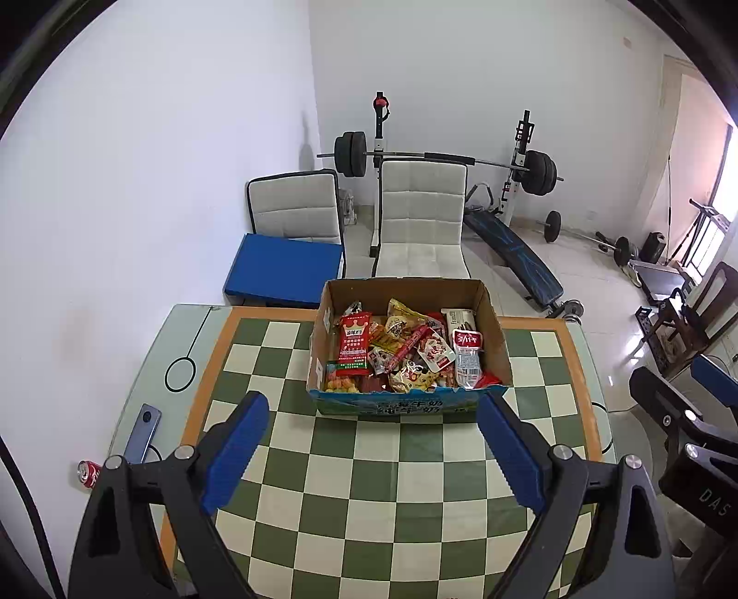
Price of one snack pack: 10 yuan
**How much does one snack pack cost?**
One snack pack costs 10 yuan.

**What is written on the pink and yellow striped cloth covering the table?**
The cloth is green and white checkered.

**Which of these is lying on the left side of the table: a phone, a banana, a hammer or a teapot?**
Phone

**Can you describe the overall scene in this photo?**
A robot's dark arms with blue pads reach over a table where an open box is filled with colorful packaged snacks. Behind it are white padded chairs and home gym equipment, including a barbell on a rack and a bench. The room has plain white walls and a light shiny floor.

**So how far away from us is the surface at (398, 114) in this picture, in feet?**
around 5.5 ft

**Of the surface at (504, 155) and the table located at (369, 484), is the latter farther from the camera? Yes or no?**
no

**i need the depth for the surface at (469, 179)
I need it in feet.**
around 6.3 ft

